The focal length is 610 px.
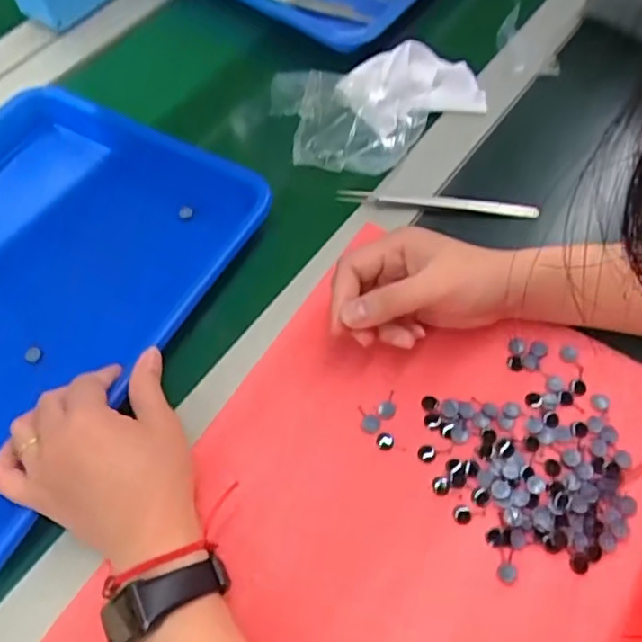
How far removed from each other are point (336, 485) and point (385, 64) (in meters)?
0.379

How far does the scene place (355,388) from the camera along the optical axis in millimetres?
398

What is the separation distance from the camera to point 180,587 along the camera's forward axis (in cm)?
29.6

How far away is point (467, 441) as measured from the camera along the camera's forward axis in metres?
0.384

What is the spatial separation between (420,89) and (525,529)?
0.378m

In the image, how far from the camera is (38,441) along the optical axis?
0.340 metres

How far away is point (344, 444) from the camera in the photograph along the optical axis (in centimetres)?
38.3

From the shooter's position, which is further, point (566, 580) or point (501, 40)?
point (501, 40)

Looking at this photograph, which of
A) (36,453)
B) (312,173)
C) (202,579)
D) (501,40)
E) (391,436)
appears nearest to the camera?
(202,579)

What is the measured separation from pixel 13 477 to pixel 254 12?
519mm

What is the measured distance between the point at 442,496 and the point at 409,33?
38.5 cm

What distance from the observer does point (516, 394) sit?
0.398m

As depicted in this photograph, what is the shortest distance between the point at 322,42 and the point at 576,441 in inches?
17.81

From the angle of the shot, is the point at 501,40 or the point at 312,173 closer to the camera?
the point at 312,173

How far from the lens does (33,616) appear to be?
33.8 centimetres

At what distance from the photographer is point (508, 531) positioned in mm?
355

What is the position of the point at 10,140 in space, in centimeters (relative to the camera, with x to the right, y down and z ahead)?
(-25.6, -14.9, 50.4)

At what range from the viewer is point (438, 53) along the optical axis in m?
0.561

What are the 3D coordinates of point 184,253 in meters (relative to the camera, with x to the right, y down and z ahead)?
(-0.116, -0.058, 0.519)

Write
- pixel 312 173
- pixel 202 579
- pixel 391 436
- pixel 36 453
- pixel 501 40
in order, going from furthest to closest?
pixel 501 40 > pixel 312 173 > pixel 391 436 > pixel 36 453 > pixel 202 579

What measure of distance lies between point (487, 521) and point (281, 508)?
12.2 centimetres

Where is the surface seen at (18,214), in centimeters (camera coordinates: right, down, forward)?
(-25.7, -9.1, 51.9)

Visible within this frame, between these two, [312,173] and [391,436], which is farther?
[312,173]
